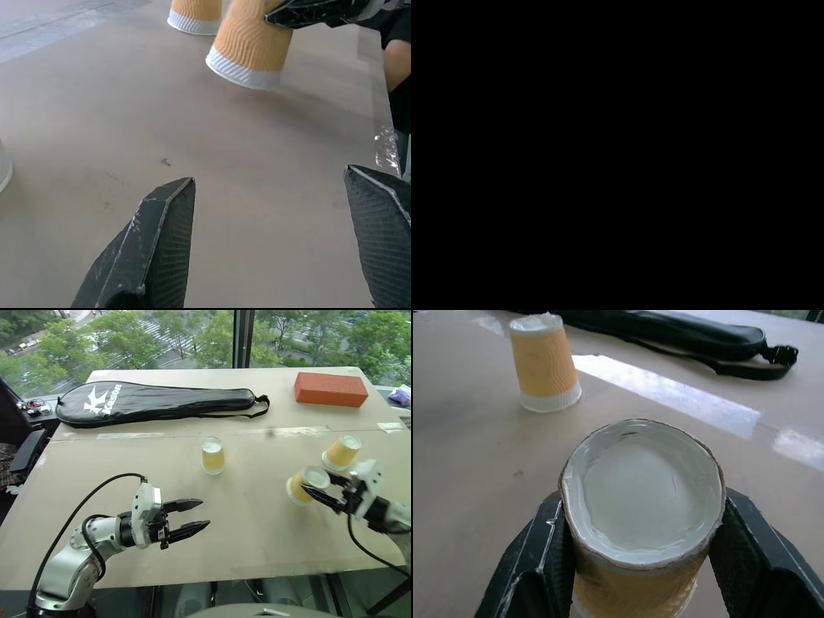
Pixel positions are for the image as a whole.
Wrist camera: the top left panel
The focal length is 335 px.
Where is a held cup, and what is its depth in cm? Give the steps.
Pixel: (252, 35)
Opposite edges: (223, 18), (289, 44)
Size in the image = √((289 - 223)² + (44 - 18)²) = 71 px
True size ≈ 6.3 cm
Distance from the camera = focal length · true size / size in the image = 335 · 6.3 / 71 = 29.7 cm
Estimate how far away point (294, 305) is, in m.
0.170
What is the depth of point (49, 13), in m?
0.372
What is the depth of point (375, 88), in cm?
42.5
